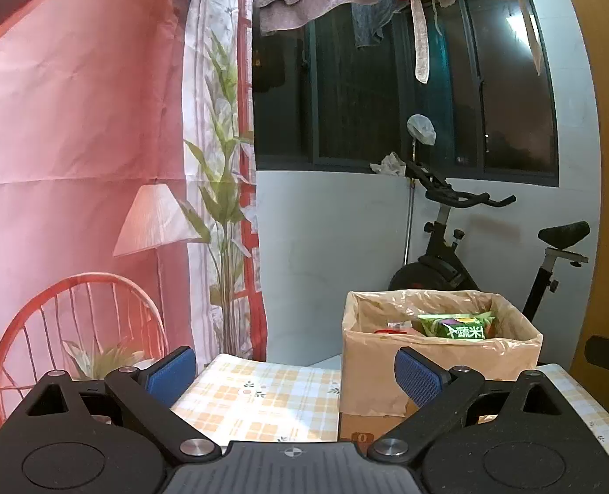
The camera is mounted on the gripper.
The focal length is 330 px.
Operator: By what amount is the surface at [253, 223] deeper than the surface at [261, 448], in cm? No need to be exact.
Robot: The surface at [253, 223] is more remote from the camera than the surface at [261, 448] by 96 centimeters.
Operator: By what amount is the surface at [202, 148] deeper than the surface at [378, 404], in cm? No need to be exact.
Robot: The surface at [202, 148] is more remote from the camera than the surface at [378, 404] by 30 centimeters.
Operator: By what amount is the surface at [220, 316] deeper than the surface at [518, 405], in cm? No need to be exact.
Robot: The surface at [220, 316] is more remote from the camera than the surface at [518, 405] by 77 centimeters.
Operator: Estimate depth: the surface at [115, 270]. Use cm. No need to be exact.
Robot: The distance between the lens and the surface at [115, 270] is 47 centimeters.
